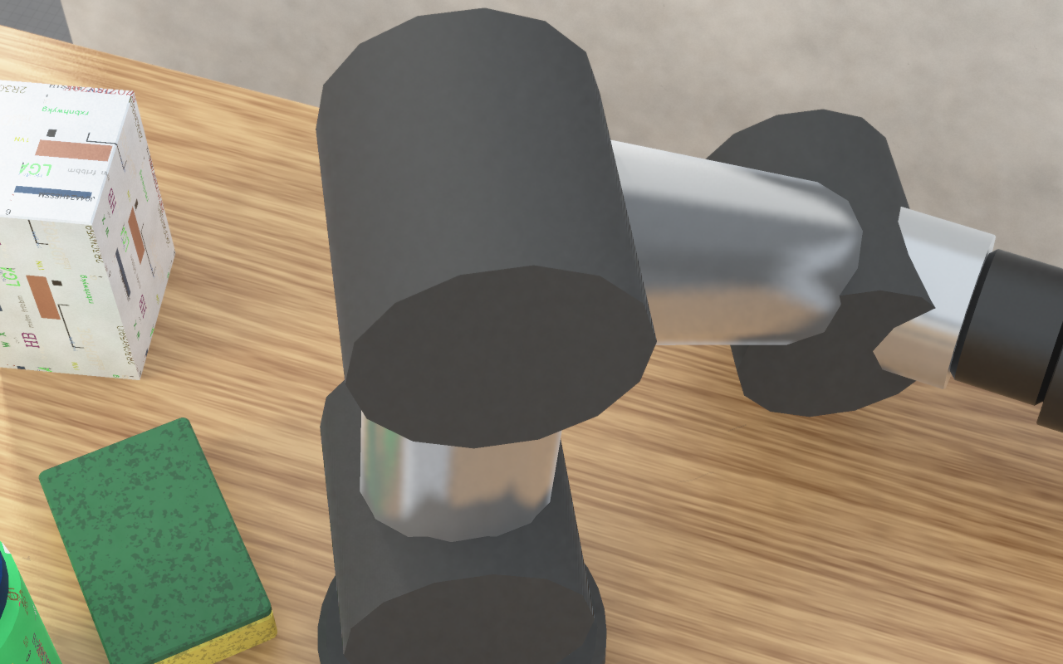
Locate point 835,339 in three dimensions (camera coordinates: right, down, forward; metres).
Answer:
(0.129, 0.003, 0.830)

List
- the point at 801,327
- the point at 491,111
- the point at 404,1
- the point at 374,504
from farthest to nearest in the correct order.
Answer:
the point at 404,1 → the point at 801,327 → the point at 374,504 → the point at 491,111

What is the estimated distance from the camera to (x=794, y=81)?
123.9 cm

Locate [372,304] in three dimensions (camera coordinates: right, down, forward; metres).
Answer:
(-0.045, -0.008, 0.558)

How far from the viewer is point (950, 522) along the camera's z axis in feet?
2.92

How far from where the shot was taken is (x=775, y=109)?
1.26 meters

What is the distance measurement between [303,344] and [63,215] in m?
0.15

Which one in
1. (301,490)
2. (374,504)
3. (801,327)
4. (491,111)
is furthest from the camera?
(301,490)

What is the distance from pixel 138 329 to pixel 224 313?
1.96 inches

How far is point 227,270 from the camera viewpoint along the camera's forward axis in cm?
97.6

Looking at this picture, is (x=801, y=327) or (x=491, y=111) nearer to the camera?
(x=491, y=111)

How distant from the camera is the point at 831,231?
78.9cm

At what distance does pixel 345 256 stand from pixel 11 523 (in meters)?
0.38

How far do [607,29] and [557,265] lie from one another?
73.3 cm

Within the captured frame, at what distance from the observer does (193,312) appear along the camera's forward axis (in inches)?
37.86

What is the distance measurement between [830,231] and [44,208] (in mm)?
335

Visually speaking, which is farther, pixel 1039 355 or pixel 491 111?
pixel 1039 355

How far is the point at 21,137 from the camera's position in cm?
86.8

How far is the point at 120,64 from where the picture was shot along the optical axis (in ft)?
3.47

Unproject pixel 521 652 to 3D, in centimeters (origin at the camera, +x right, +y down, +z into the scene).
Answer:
(-0.4, 12.1, 73.9)

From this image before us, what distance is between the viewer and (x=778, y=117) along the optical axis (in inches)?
33.87

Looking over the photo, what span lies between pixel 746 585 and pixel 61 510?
1.001 ft

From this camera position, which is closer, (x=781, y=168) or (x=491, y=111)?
(x=491, y=111)
